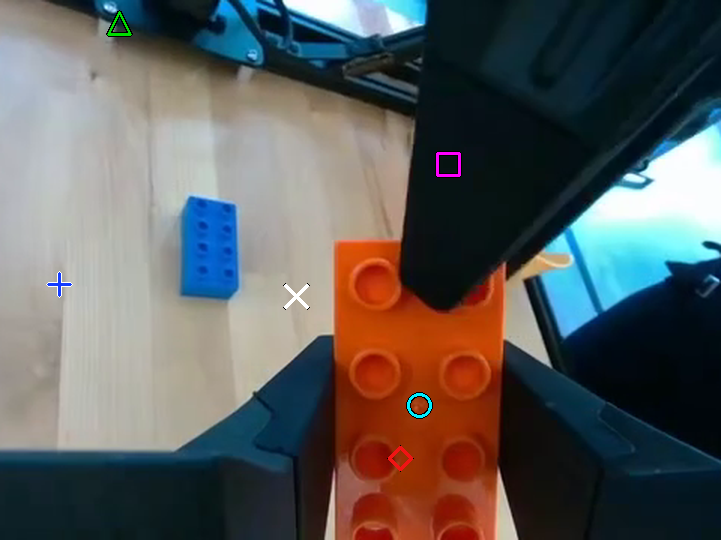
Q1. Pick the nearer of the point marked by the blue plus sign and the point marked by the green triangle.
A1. point marked by the blue plus sign

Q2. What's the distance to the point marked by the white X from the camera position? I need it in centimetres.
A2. 36.2

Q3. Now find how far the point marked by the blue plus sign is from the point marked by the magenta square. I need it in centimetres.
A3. 27.0

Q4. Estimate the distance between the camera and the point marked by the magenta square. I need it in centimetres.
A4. 7.9

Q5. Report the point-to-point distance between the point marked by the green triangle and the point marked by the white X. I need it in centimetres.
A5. 24.0

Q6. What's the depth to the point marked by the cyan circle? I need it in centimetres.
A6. 9.2

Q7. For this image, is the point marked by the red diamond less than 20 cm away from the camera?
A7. Yes.

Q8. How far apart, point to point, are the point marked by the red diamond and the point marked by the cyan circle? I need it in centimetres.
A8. 1.1

